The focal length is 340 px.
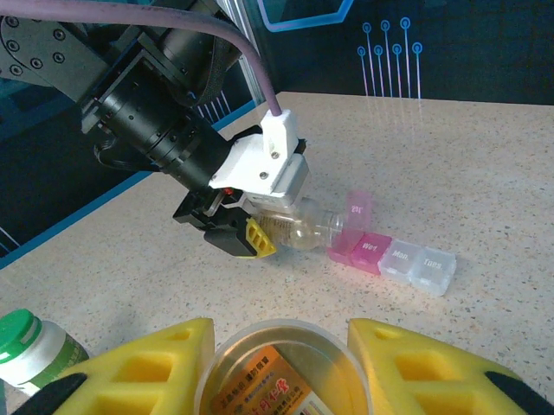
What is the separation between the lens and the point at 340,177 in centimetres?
47.6

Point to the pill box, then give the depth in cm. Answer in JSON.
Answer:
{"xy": [400, 257], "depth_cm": 30.7}

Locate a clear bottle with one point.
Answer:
(299,228)

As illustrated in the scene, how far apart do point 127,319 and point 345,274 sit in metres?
0.25

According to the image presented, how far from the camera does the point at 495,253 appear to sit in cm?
30.6

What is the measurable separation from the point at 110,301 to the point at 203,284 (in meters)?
0.13

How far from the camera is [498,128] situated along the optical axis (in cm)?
45.3

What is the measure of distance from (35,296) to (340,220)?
0.45 metres

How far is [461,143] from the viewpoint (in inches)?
17.75

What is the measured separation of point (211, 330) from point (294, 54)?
2.519 feet

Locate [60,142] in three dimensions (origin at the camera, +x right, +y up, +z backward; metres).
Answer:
(-0.414, 0.131, -0.637)

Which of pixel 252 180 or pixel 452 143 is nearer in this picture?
pixel 252 180

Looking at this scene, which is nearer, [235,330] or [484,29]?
[235,330]

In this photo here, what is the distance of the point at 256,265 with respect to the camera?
0.39 m

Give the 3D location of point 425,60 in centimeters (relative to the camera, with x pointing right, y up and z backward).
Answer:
(24.0, 24.6, -54.7)

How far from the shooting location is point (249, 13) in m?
0.78

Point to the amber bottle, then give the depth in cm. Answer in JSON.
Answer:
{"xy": [277, 367], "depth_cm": 7.4}

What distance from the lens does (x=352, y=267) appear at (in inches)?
13.58

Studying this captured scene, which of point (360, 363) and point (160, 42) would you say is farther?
point (160, 42)

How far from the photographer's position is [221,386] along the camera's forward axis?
0.07m
